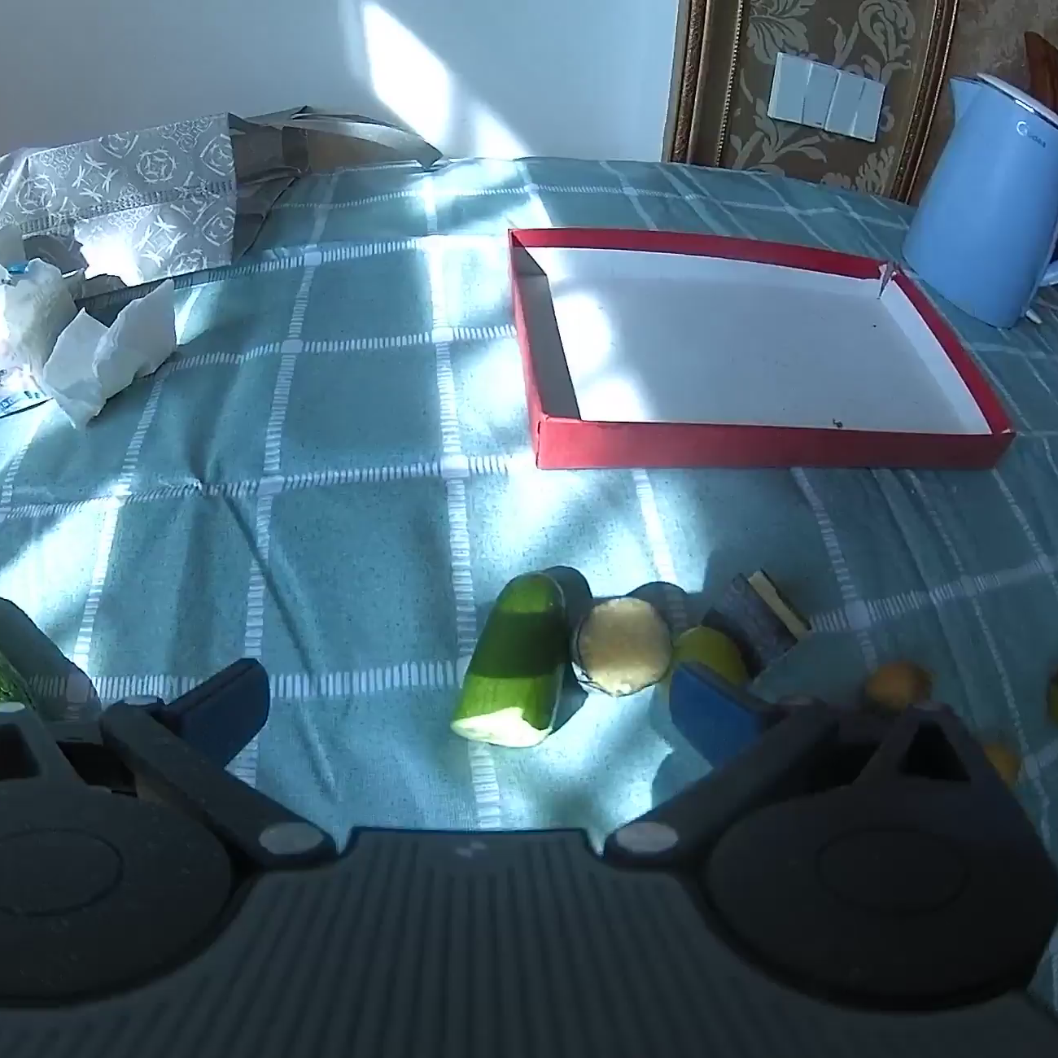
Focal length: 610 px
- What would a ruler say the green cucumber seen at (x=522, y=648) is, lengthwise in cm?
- 6.5 centimetres
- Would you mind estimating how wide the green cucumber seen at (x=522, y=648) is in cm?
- 3.2 centimetres
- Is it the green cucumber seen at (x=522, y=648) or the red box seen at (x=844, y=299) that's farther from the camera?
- The red box
